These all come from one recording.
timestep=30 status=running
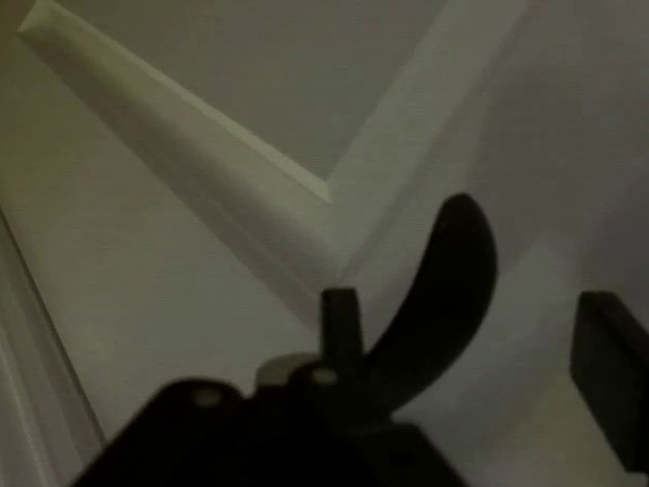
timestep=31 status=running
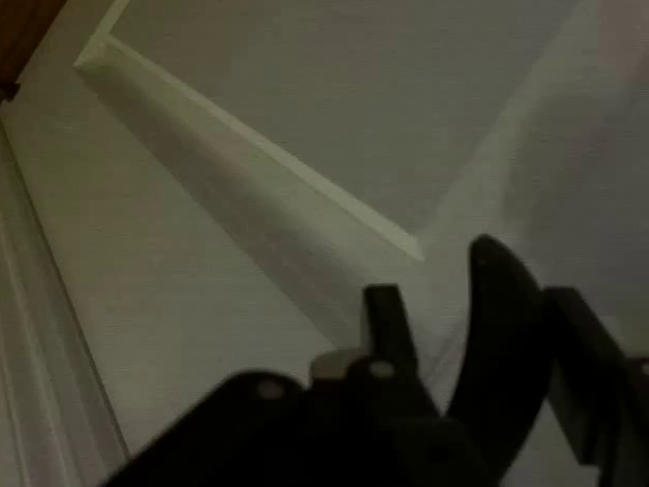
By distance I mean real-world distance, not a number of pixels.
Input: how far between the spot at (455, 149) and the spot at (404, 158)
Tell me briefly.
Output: Just about 2.7cm.
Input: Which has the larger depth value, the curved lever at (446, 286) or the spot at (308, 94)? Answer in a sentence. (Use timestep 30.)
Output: It's the spot at (308, 94).
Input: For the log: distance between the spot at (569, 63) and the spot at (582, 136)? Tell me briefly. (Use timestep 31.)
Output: Around 3.7cm.
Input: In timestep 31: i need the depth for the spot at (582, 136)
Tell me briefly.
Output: Depth: 25.7cm.
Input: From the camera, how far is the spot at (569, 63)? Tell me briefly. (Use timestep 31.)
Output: Roughly 28.0cm from the viewpoint.
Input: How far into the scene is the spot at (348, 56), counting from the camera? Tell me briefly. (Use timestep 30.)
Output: Roughly 37.5cm.
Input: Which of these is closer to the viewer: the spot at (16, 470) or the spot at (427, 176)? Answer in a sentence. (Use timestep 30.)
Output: The spot at (427, 176) sits closer.
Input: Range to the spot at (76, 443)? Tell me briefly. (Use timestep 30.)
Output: About 36.2cm.
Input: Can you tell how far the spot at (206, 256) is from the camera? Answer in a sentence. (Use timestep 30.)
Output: The spot at (206, 256) sits about 37.7cm away.
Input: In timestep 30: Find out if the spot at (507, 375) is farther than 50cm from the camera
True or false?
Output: false
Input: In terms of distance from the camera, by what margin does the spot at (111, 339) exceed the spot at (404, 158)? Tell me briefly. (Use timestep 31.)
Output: About 11.5cm further away.
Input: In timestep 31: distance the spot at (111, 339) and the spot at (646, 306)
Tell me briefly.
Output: About 31.4cm.
